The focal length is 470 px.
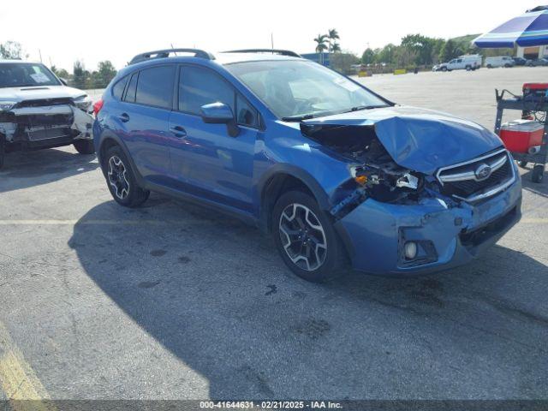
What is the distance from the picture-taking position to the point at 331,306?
3416 millimetres

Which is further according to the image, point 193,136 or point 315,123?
point 193,136

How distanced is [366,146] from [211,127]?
1463mm

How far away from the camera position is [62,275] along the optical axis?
4195 mm

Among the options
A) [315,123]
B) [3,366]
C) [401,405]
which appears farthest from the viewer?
[315,123]

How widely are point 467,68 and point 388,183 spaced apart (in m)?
73.3

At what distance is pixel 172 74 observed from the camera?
4906 mm

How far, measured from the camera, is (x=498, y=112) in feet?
23.0

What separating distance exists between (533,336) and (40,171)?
26.8 feet

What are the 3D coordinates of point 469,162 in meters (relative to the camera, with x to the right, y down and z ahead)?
(1.42, -0.31, 3.42)

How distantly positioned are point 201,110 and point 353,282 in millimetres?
1960

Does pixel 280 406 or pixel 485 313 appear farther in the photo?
pixel 485 313

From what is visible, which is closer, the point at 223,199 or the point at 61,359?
the point at 61,359

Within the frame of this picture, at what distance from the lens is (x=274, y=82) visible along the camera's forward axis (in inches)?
173

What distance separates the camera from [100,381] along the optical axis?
275cm

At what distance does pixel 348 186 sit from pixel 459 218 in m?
0.76

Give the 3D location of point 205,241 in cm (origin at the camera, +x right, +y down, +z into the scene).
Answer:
(-69, 37, 478)

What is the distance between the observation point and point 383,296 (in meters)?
3.54

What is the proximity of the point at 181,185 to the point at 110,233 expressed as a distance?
104 cm

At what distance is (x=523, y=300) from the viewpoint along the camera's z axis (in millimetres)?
3348

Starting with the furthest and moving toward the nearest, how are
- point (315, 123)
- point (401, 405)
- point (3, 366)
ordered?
1. point (315, 123)
2. point (3, 366)
3. point (401, 405)

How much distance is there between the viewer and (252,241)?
4.71 m

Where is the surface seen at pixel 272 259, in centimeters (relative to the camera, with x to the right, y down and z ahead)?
(-1, 49, 429)
